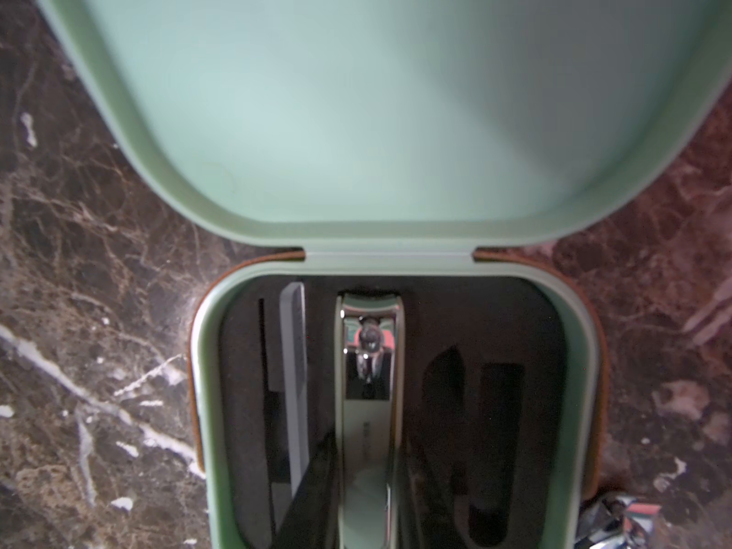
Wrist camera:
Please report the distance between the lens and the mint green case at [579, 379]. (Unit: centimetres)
9.1
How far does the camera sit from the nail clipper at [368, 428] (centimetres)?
8.4
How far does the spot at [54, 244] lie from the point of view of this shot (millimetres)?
101
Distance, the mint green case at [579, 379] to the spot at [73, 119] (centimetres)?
17.0
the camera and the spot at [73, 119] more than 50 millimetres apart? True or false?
true
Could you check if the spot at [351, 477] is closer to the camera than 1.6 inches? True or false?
false
